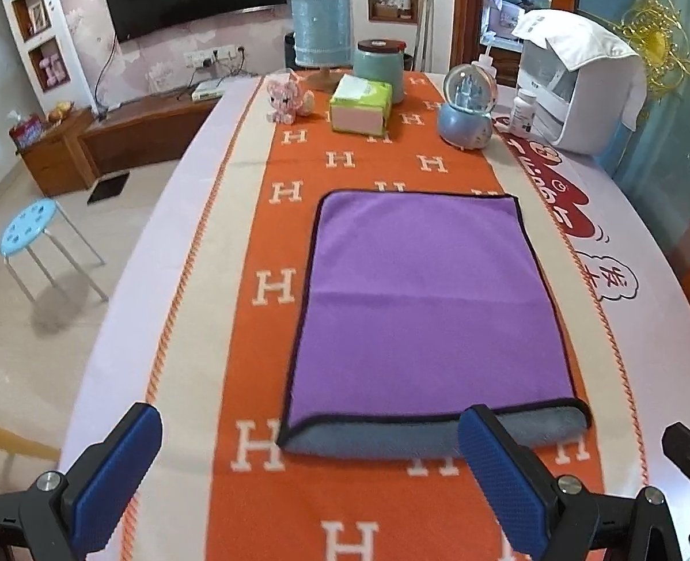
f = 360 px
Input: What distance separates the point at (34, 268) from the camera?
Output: Approximately 1427 mm.
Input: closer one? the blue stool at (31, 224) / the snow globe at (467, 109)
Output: The snow globe.
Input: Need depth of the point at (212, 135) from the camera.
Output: Approximately 630 mm.
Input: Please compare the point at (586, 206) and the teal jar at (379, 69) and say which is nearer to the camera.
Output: The point at (586, 206).
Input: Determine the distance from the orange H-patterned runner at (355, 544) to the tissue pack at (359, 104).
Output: Approximately 618 mm.
